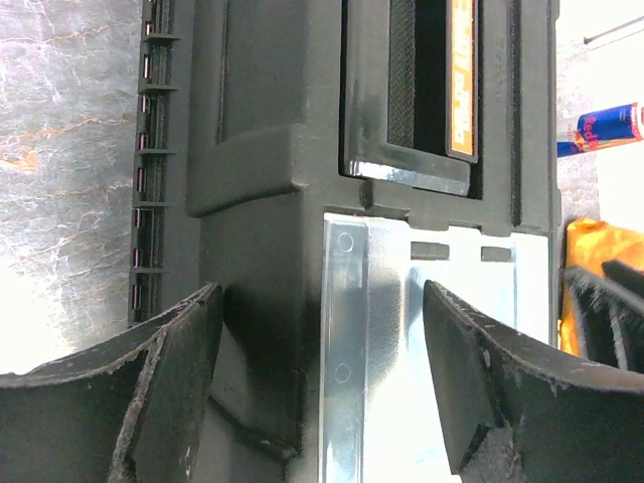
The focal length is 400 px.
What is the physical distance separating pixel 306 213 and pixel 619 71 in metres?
0.856

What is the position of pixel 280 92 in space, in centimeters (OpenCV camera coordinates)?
(-1.6, -5.0, 13.1)

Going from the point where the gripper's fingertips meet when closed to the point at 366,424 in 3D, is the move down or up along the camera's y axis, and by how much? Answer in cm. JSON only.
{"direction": "down", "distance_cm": 4.2}

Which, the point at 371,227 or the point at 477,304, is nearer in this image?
the point at 371,227

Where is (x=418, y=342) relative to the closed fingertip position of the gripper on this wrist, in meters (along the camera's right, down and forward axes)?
(0.036, 0.018, 0.001)

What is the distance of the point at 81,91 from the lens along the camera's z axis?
0.263 m

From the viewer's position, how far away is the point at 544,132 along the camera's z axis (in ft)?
0.627

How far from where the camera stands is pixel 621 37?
2.315 ft

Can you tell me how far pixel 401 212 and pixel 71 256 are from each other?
0.229m

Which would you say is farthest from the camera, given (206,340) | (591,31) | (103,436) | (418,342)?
(591,31)

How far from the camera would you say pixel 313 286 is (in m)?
0.123

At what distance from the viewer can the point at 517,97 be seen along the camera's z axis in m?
0.181

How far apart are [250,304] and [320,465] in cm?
5.6

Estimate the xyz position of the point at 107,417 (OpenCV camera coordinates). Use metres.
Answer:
(-0.039, 0.031, 0.069)

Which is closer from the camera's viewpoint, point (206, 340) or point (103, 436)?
point (103, 436)

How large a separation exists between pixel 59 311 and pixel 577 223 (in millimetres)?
703

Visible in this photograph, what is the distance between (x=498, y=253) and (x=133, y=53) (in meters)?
0.280

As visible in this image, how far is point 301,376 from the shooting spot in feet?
0.397

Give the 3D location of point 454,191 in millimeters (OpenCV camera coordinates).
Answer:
(51, -21, 160)

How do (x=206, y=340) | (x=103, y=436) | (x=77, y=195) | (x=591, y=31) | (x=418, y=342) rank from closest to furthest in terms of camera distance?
1. (x=103, y=436)
2. (x=206, y=340)
3. (x=418, y=342)
4. (x=77, y=195)
5. (x=591, y=31)

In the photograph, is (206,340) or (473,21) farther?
(473,21)

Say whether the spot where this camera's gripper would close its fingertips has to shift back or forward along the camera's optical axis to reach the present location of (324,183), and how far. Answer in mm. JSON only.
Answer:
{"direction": "back", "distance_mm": 23}

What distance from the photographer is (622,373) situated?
69 millimetres

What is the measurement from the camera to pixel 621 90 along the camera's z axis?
712 mm

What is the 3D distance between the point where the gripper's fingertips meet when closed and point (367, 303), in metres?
0.021

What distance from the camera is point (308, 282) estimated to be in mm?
123

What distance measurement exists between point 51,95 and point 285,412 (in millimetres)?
259
